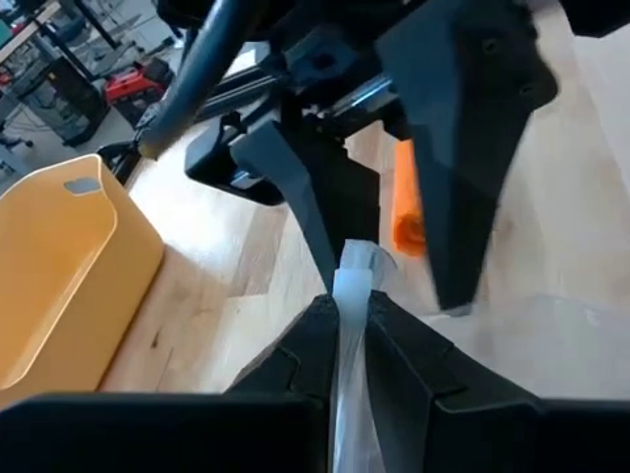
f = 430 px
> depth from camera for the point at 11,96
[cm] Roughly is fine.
Approximately 316cm
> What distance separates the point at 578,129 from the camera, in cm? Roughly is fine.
Approximately 33cm
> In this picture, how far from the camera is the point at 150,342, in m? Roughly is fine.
Approximately 0.39m
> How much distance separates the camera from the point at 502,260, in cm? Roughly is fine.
Approximately 29cm
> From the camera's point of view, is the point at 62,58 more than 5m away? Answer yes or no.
No
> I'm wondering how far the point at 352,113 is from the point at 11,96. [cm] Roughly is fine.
Approximately 393cm
